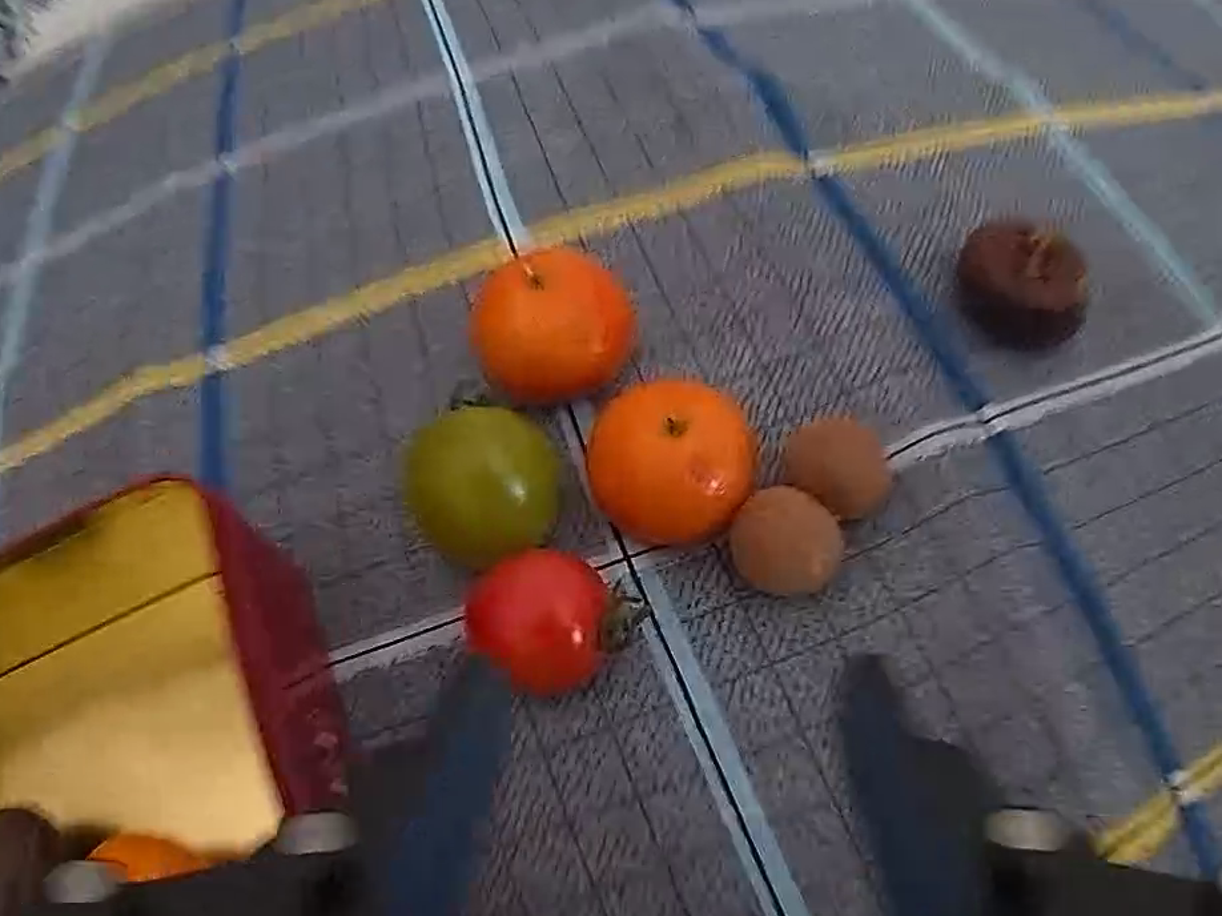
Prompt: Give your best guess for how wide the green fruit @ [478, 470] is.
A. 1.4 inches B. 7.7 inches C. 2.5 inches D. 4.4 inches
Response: A. 1.4 inches

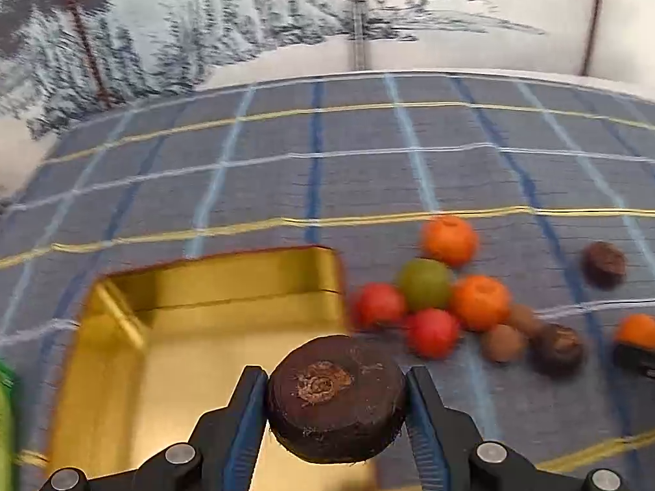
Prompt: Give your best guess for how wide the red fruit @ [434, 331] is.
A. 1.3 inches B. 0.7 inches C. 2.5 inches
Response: A. 1.3 inches

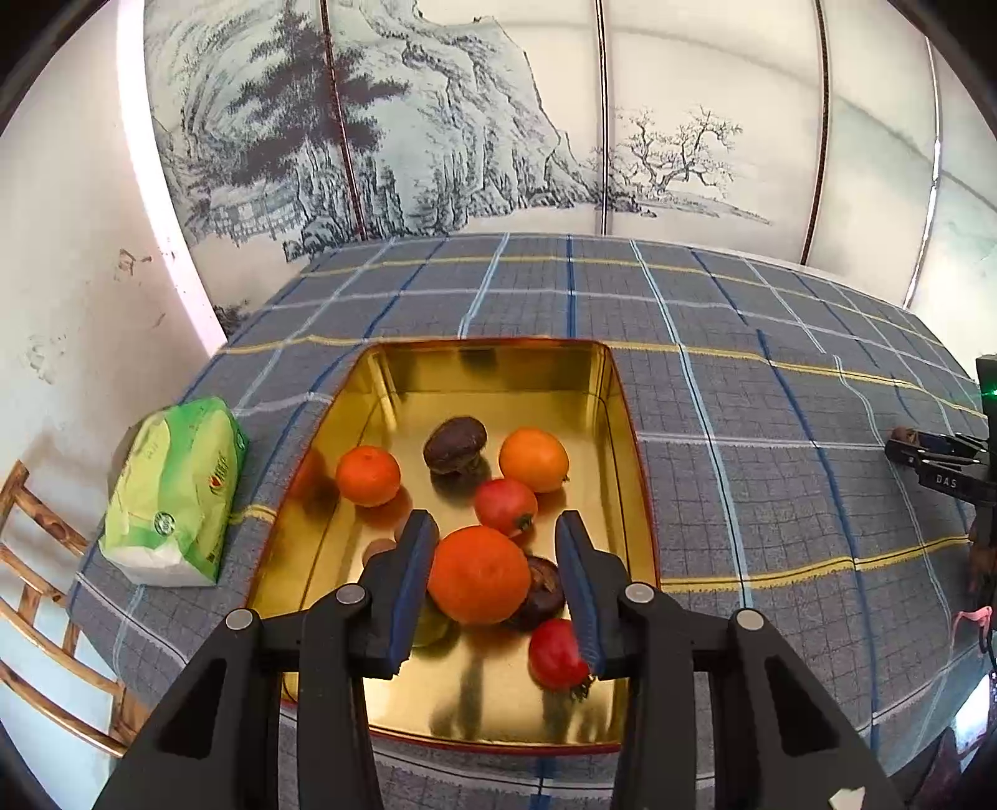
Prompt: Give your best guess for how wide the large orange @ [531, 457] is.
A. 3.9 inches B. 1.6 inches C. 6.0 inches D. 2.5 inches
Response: B. 1.6 inches

